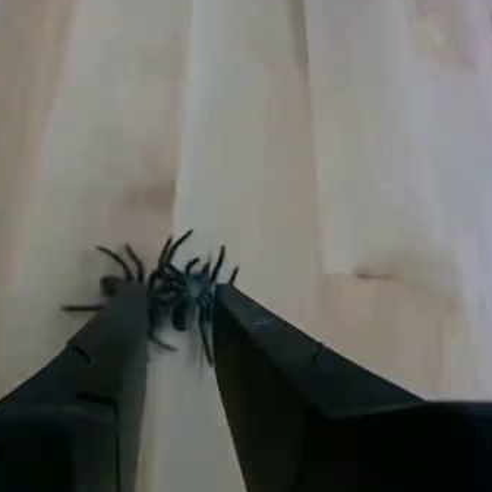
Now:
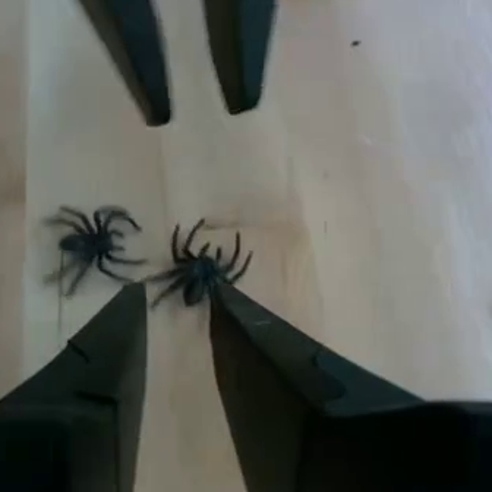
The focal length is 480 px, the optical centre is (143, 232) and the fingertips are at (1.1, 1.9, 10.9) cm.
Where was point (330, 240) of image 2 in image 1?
[485, 317]
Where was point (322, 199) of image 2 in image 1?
[481, 271]
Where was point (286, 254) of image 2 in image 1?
[442, 322]
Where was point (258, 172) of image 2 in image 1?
[413, 231]
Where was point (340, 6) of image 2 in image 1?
out of view
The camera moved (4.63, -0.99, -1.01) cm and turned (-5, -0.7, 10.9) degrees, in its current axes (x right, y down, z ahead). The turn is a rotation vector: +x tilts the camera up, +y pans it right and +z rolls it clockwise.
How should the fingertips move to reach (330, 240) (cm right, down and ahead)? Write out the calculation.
Same point in image 1: (485, 317)
Lens distortion: small
Without the rotation = (485, 317) rotated by (5, 0.7, -10.9) degrees = (498, 209)
Disparity in x = 498 - 330 = 168 px
Pixels from centre = 498 - 143 = 355 px
Depth = (focal length * move right - pixels from centre * move ahead) / disparity = (480 * 4.63 - 355 * (-1.01)) / 168 = (2222.4 - (-358.55)) / 168 = 2580.95 / 168 = 15.4 cm
Right of the camera = (x - centre x) * depth / focal length = (330 - 143) * 15.4 / 480 = 6.0 cm
Down from the camera = (y - centre y) * depth / focal length = (240 - 232) * 15.4 / 480 = 0.3 cm
Offset = (right, down, depth) - fingertips = (6.0, 0.3, 15.4) - (1.1, 1.9, 10.9) = (4.9, -1.6, 4.5) cm
Between the fingers? no
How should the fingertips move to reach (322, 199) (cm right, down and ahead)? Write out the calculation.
Same point in image 1: (481, 271)
Lens distortion: small
Without the rotation = (481, 271) rotated by (5, 0.7, -10.9) degrees = (488, 164)
Disparity in x = 488 - 322 = 166 px
Pixels from centre = 488 - 143 = 345 px
Depth = (focal length * move right - pixels from centre * move ahead) / disparity = (480 * 4.63 - 345 * (-1.01)) / 166 = (2222.4 - (-348.45)) / 166 = 2570.85 / 166 = 15.5 cm
Right of the camera = (x - centre x) * depth / focal length = (322 - 143) * 15.5 / 480 = 5.8 cm
Down from the camera = (y - centre y) * depth / focal length = (199 - 232) * 15.5 / 480 = -1.1 cm
Offset = (right, down, depth) - fingertips = (5.8, -1.1, 15.5) - (1.1, 1.9, 10.9) = (4.7, -3.0, 4.6) cm
Between the fingers? no
